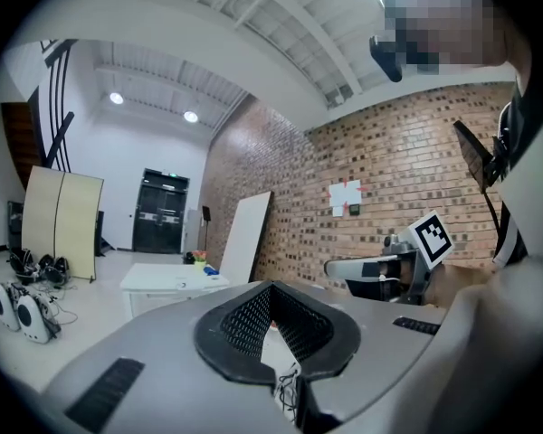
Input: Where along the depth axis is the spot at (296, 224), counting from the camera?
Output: 5.1 ft
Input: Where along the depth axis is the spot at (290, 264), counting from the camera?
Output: 5.0 ft
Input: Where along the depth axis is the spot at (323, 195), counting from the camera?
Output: 4.4 ft
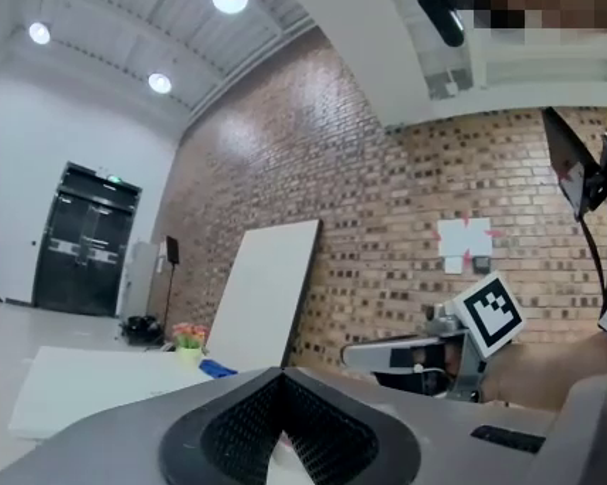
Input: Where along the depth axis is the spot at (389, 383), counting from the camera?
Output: 0.7 ft
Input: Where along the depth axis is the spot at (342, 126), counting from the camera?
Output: 6.2 ft
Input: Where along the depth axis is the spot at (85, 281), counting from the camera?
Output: 11.0 ft
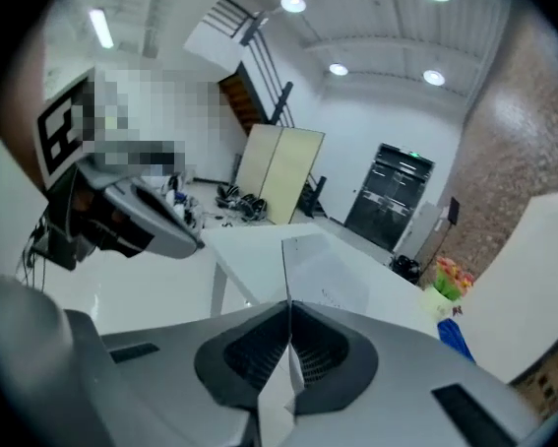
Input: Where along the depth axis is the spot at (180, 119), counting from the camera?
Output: 9.6 ft
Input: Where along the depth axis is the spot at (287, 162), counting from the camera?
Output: 8.5 ft
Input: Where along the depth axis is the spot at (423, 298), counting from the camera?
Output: 1.2 ft
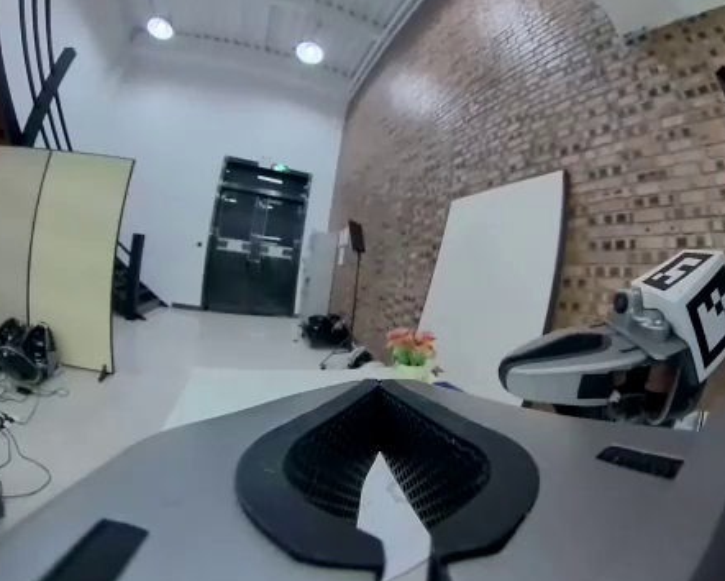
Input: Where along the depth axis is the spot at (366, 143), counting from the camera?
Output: 12.3 ft
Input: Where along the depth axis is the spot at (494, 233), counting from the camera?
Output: 4.4 ft
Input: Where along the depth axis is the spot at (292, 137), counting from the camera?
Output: 16.1 ft
